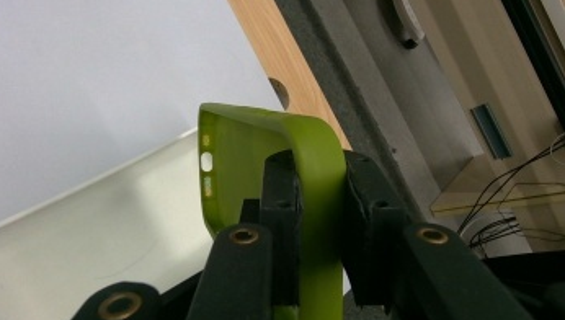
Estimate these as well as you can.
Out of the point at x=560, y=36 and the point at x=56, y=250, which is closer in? the point at x=56, y=250
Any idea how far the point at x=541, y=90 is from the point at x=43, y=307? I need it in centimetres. 139.4 cm
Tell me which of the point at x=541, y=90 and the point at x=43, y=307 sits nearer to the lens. the point at x=43, y=307
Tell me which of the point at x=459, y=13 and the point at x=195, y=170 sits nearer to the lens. the point at x=195, y=170
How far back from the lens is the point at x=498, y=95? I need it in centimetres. 123.5 cm
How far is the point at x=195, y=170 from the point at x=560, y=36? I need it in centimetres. 117.5 cm
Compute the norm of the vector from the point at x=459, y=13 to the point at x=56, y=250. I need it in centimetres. 136.3 cm
